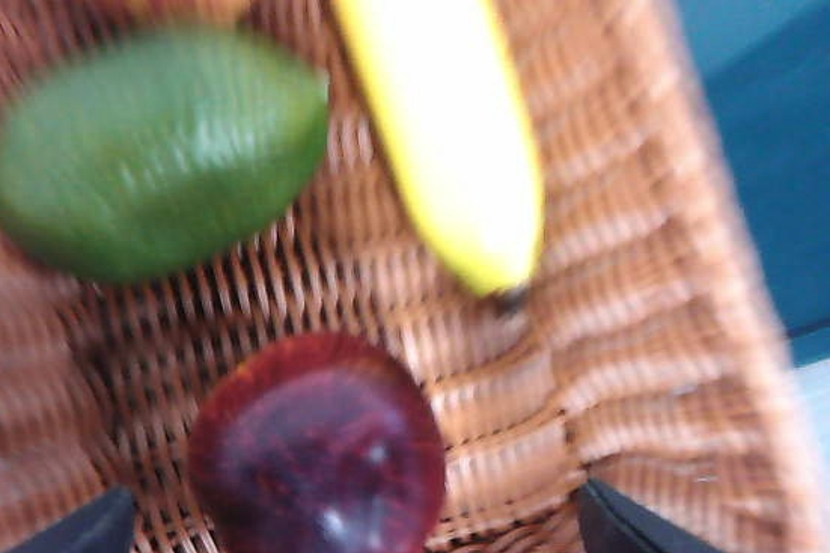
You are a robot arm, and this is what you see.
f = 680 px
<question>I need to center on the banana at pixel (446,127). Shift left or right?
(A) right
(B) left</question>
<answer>A</answer>
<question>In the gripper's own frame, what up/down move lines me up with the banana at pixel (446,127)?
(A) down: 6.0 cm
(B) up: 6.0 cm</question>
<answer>B</answer>
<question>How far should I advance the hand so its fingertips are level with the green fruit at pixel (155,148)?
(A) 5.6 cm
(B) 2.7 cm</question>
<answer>A</answer>
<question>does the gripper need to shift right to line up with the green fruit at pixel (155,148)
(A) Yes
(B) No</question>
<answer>B</answer>
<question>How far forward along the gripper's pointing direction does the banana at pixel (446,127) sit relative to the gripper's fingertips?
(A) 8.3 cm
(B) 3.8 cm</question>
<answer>A</answer>
